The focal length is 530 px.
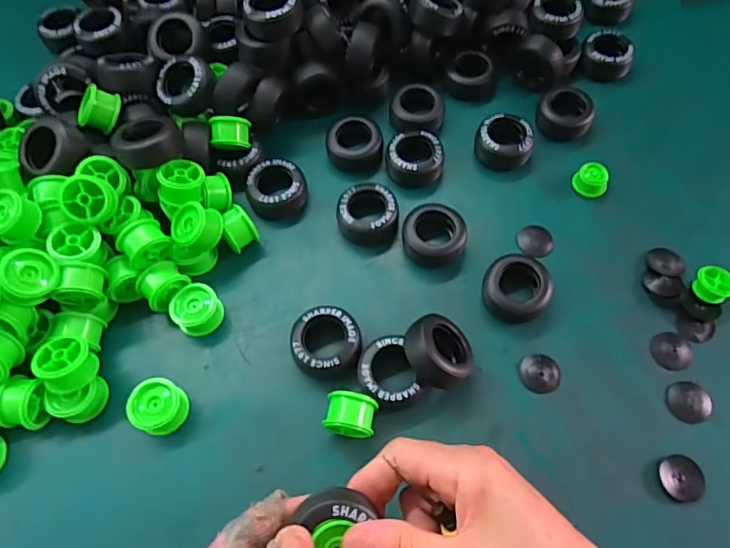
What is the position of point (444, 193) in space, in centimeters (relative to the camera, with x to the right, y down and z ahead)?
(6.9, -6.9, 45.3)

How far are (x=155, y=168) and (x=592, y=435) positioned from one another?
369mm

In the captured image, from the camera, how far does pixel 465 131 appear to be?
1.583 ft

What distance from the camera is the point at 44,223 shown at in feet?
1.272

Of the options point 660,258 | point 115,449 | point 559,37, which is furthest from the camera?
point 559,37

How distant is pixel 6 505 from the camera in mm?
354

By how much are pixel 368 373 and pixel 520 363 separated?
0.112 m

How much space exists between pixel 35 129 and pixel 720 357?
0.531m

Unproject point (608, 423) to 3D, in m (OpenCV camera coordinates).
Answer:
(0.166, 0.102, 0.354)

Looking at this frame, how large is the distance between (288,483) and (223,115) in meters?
0.295

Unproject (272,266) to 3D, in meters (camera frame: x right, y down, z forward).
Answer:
(-0.073, -0.006, 0.424)

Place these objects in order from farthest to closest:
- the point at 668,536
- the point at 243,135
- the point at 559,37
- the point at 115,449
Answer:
the point at 559,37 > the point at 243,135 > the point at 115,449 > the point at 668,536

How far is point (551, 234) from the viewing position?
0.424 m

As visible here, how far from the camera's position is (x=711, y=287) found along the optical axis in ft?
1.238

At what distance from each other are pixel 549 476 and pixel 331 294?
0.197 meters

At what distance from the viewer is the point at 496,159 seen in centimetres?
45.6

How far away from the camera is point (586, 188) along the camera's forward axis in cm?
43.3

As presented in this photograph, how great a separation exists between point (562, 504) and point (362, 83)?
37.0 centimetres

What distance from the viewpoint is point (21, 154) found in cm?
41.1

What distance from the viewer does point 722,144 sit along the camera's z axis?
0.462 m

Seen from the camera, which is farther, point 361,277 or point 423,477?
point 361,277

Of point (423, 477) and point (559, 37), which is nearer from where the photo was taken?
point (423, 477)

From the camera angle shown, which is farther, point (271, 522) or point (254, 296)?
point (254, 296)
